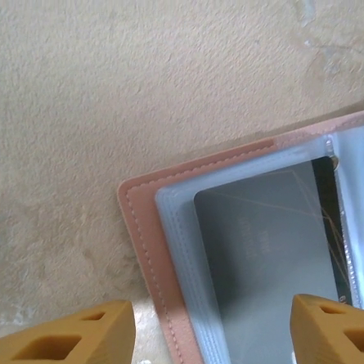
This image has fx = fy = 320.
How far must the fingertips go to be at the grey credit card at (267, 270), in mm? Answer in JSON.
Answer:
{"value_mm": 37}
